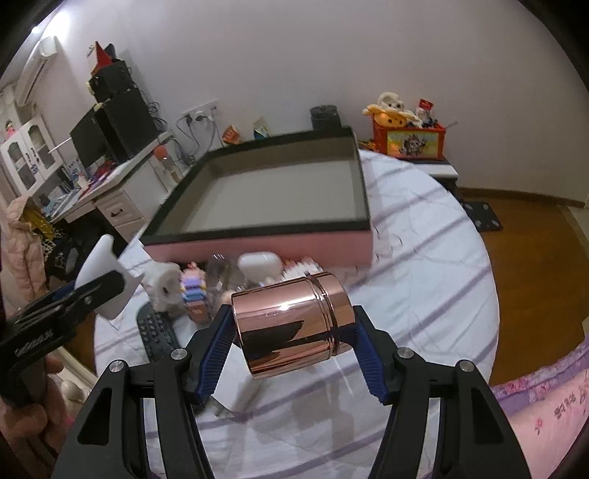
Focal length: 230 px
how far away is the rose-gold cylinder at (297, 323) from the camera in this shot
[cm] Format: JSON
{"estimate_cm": 9.0}
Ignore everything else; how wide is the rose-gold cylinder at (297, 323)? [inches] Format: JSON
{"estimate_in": 2.0}
